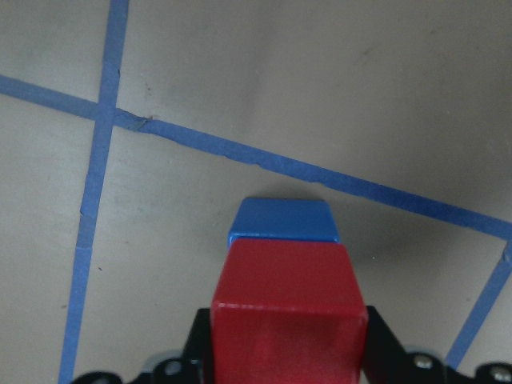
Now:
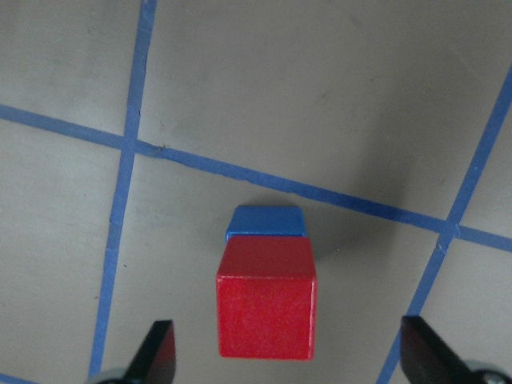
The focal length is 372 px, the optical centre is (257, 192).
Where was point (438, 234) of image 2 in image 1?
[505, 242]
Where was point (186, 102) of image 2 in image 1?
[180, 57]
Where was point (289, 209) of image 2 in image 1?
[312, 204]
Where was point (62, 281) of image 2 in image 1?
[23, 285]
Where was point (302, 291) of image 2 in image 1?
[342, 330]
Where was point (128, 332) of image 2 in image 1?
[105, 350]
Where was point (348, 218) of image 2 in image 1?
[389, 217]
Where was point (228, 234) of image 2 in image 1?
[232, 235]
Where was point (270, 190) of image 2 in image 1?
[287, 179]
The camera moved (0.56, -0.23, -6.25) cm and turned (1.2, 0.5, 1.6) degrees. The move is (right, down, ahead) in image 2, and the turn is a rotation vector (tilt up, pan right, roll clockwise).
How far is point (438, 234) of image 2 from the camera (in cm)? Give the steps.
Match in image 1: (505, 242)
Lens distortion: small
Corrected for the turn = (505, 242) rotated by (-1.2, -0.5, -1.6) degrees = (502, 243)
Disparity in x = 502 − 438 = 64 px
Pixels from centre = 502 − 257 = 245 px
Depth = (focal length × move right − pixels from centre × move ahead) ÷ disparity = (372 × 0.56 − 245 × (-6.25)) ÷ 64 = (208.32 − (-1531.25)) ÷ 64 = 1739.57 ÷ 64 = 27.2 cm
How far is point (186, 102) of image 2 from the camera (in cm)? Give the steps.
Match in image 1: (180, 57)
Lens distortion: small
Corrected for the turn = (180, 57) rotated by (-1.2, -0.5, -1.6) degrees = (174, 68)
Disparity in y = 68 − 102 = -34 px
Pixels from centre = 68 − 192 = -124 px
Depth = (focal length × move down − pixels from centre × move ahead) ÷ disparity = (372 × (-0.23) − (-124) × (-6.25)) ÷ (-34) = (-85.56 − 775) ÷ (-34) = -860.56 ÷ (-34) = 25.3 cm
